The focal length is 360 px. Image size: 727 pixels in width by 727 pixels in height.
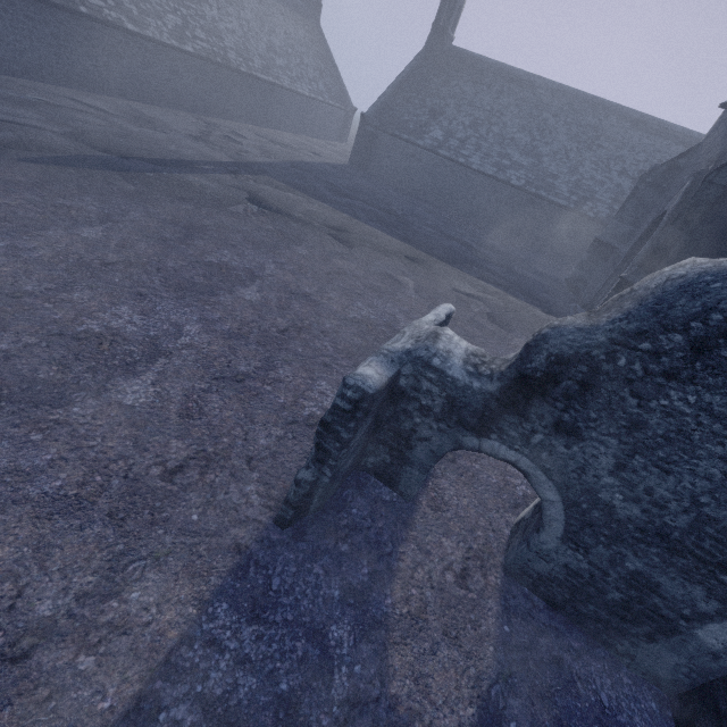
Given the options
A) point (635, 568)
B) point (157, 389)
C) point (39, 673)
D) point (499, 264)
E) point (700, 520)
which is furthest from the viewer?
point (499, 264)

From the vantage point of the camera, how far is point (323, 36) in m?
34.9

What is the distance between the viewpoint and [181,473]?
388cm

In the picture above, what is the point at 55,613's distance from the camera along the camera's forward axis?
2.70 meters

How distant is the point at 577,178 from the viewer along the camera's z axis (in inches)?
882

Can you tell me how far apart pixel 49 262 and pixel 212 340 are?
3.06 m

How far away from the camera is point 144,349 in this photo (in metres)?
5.14

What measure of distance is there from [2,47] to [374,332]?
20.1 m

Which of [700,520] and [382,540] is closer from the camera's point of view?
[700,520]

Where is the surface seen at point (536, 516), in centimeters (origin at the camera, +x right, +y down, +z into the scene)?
(200, 176, 419)

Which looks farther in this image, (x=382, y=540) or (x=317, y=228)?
(x=317, y=228)

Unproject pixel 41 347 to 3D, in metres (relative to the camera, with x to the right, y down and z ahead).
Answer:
(-4.07, -0.21, 4.59)

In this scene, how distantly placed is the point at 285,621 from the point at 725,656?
3965 mm

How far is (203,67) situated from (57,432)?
26.7 m

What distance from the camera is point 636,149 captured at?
903 inches

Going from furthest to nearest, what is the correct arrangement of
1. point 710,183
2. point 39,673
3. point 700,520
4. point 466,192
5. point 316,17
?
point 316,17 > point 466,192 > point 710,183 > point 700,520 > point 39,673

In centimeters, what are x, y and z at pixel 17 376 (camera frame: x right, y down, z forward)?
(-395, 15, 415)

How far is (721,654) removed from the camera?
10.8 feet

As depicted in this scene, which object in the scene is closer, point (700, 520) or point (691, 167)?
point (700, 520)

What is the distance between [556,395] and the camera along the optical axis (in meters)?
3.22

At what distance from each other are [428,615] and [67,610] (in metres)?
3.04

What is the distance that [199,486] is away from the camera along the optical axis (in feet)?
12.6

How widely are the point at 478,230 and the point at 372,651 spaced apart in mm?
23248
